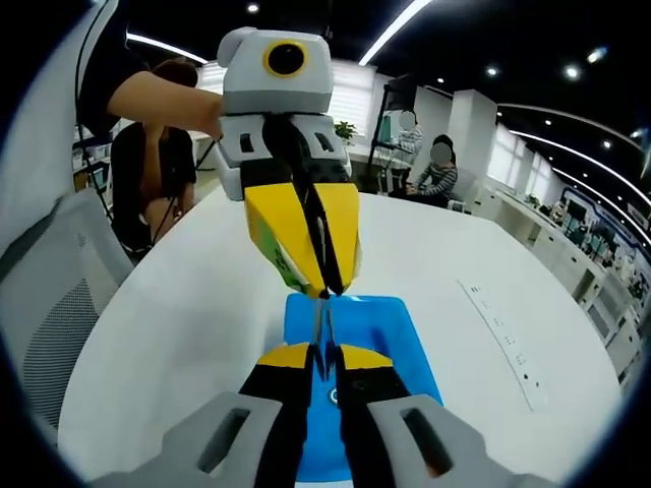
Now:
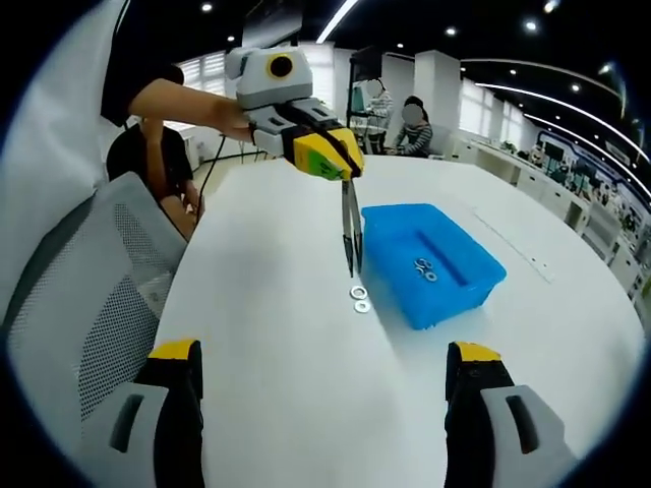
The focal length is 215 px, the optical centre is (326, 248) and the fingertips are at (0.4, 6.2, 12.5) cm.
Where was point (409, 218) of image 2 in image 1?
[372, 313]
